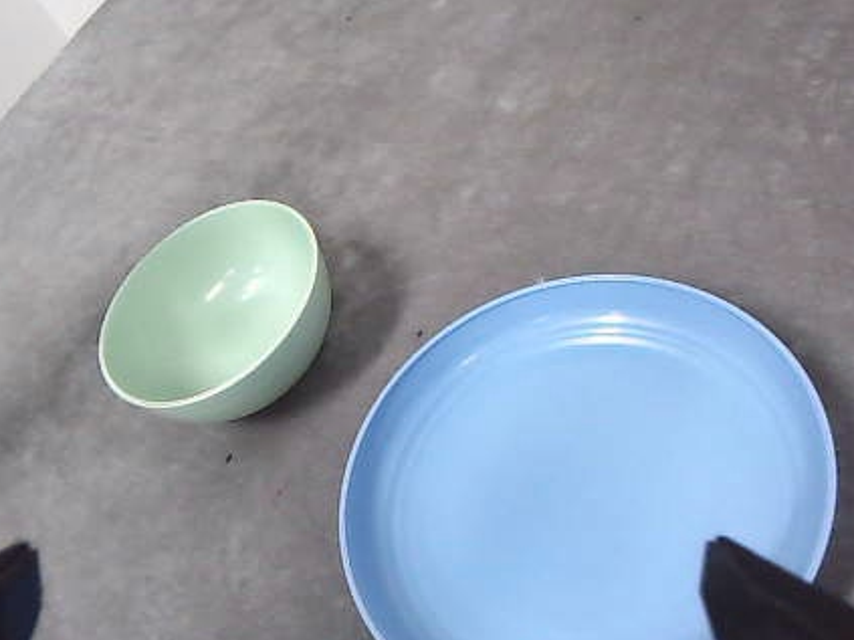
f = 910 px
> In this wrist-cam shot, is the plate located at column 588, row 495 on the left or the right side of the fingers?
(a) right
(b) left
a
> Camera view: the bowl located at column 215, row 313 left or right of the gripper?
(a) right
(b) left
b
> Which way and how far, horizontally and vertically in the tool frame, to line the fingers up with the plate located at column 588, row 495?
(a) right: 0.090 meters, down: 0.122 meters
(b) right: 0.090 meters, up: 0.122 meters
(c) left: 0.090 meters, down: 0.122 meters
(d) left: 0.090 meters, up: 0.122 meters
a
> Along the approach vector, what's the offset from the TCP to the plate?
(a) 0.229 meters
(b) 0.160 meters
a
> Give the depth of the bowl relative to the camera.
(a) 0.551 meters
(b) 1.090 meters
a
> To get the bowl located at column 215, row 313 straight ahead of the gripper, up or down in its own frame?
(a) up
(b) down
b
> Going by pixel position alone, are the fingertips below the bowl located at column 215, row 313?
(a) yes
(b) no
a
